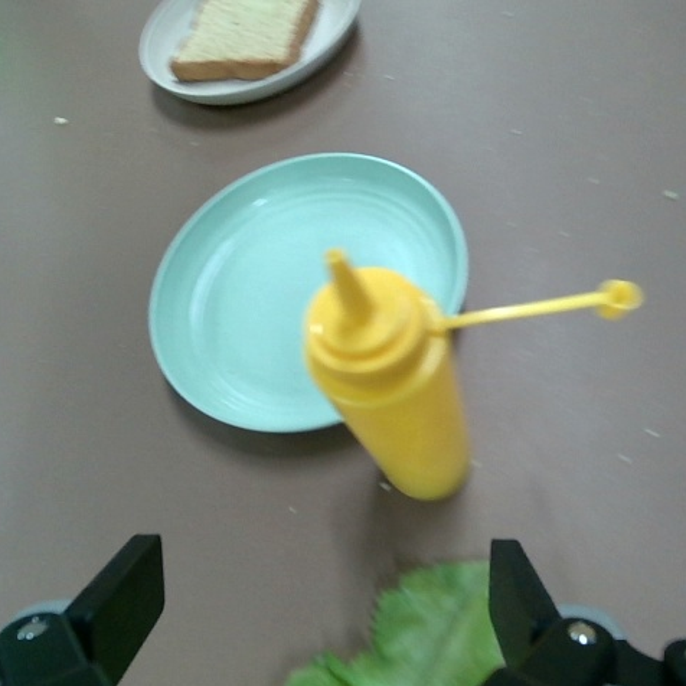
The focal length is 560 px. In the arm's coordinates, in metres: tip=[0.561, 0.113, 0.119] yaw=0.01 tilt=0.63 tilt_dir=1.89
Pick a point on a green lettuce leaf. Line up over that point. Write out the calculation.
Green lettuce leaf: at (433, 640)
Spot straight below the gripper: (397, 583)
Error right in the image ≈ 0.016 m
Error up in the image ≈ -0.024 m
Image right, in the arm's axes = (cos(yaw), sin(yaw)) = (cos(0.01), sin(0.01)) = (1.000, 0.010)
Image up, in the arm's axes = (-sin(yaw), cos(yaw)) = (-0.010, 1.000)
Move = error right × image right + error up × image up = 0.016 × (1.000, 0.010) + (-0.024) × (-0.010, 1.000) = (0.016, -0.024) m
Goal = tip + move = (0.561, 0.113) + (0.016, -0.024) = (0.577, 0.089) m
Length of the move = √(0.016² + (-0.024)²) = 0.029 m
Already lined up (within 0.02 m)? 0.029 ≥ 0.02, so no
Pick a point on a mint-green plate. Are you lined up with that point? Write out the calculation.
Mint-green plate: at (241, 273)
Spot straight below the gripper: (397, 583)
Error right in the image ≈ -0.099 m
Error up in the image ≈ 0.196 m
Image right, in the arm's axes = (cos(yaw), sin(yaw)) = (cos(0.01), sin(0.01)) = (1.000, 0.010)
Image up, in the arm's axes = (-sin(yaw), cos(yaw)) = (-0.010, 1.000)
Move = error right × image right + error up × image up = -0.099 × (1.000, 0.010) + 0.196 × (-0.010, 1.000) = (-0.101, 0.195) m
Goal = tip + move = (0.561, 0.113) + (-0.101, 0.195) = (0.460, 0.308) m
Length of the move = √((-0.101)² + 0.195²) = 0.220 m
Lined up (within 0.02 m)? 0.220 ≥ 0.02, so no
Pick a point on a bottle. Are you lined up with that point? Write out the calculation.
Bottle: at (379, 359)
Spot straight below the gripper: (397, 583)
Error right in the image ≈ 0.020 m (as if seen from straight overhead; perspective puts the point's pixel left of the landing spot)
Error up in the image ≈ 0.050 m
Image right, in the arm's axes = (cos(yaw), sin(yaw)) = (cos(0.01), sin(0.01)) = (1.000, 0.010)
Image up, in the arm's axes = (-sin(yaw), cos(yaw)) = (-0.010, 1.000)
Move = error right × image right + error up × image up = 0.020 × (1.000, 0.010) + 0.050 × (-0.010, 1.000) = (0.019, 0.050) m
Goal = tip + move = (0.561, 0.113) + (0.019, 0.050) = (0.580, 0.163) m
Length of the move = √(0.019² + 0.050²) = 0.053 m
Lined up (within 0.02 m)? 0.053 ≥ 0.02, so no
